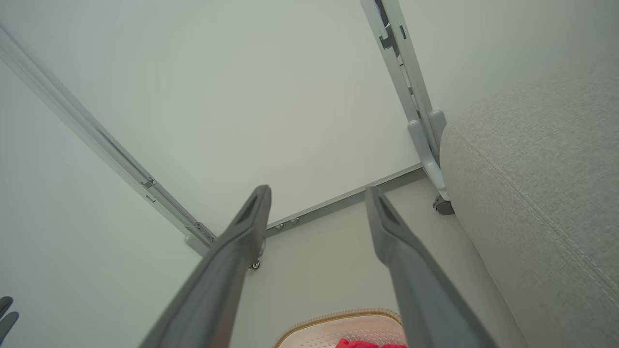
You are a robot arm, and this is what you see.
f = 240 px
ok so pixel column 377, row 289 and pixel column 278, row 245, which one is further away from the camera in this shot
pixel column 278, row 245
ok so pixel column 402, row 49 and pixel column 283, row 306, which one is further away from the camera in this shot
pixel column 283, row 306
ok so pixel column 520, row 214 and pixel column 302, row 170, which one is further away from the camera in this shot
pixel column 302, row 170
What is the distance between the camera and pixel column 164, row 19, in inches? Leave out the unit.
25.8
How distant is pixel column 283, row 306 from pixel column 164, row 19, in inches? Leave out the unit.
36.4
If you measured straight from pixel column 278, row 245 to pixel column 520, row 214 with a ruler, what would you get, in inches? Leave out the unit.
34.2
